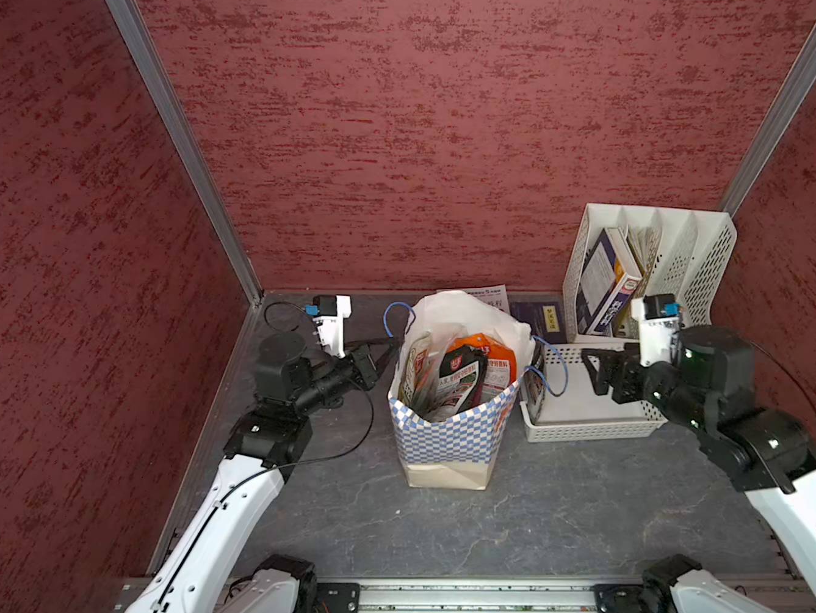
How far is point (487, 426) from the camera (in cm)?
72.9
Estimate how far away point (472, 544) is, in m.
0.82
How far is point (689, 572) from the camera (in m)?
0.66
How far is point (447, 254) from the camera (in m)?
1.17
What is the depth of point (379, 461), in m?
0.93
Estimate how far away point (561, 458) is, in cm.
93.5
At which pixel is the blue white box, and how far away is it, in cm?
(611, 274), 98.6 cm
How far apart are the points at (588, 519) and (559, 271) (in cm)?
63.9
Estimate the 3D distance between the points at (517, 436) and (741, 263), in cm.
65.0
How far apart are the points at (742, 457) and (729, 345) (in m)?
0.11
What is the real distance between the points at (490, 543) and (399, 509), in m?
0.19
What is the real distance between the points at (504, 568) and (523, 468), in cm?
19.6
